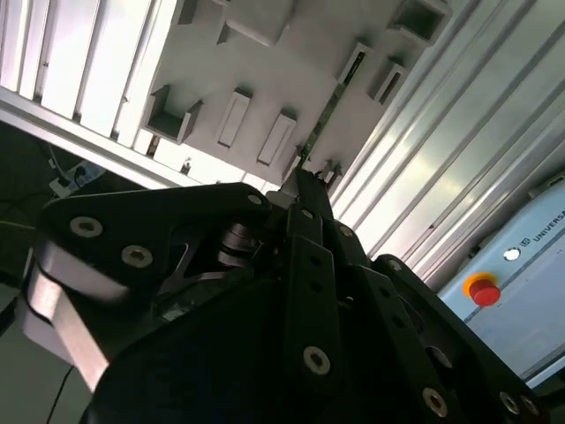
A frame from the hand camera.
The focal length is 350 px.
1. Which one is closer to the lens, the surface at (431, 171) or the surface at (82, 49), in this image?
The surface at (82, 49) is the nearer one.
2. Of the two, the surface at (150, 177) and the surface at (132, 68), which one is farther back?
Looks like the surface at (150, 177).
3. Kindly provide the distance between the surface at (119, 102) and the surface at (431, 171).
Estimated: 32.9cm.
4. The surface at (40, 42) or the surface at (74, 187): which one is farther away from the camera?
The surface at (74, 187) sits farther back.
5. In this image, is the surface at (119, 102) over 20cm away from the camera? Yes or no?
Yes
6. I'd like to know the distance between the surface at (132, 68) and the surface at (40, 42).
Around 8.5cm.
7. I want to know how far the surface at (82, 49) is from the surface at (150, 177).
Around 13.6cm, point to point.
